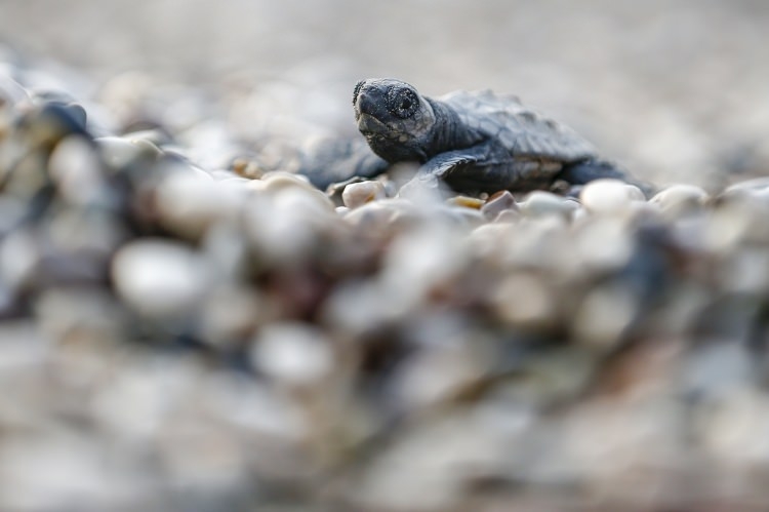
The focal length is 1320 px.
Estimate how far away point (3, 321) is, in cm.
20.5
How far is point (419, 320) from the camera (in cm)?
20.4
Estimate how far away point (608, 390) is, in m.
0.200
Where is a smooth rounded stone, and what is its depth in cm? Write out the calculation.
Location: (160, 277)
Opposite edges: (112, 265), (205, 288)
Apparent size = √((205 − 112)² + (288 − 265)²) = 96 px
Actual size ≈ 1.5 cm
Depth = focal length × actual size / apparent size = 1320 × 1.5 / 96 = 20.6 cm
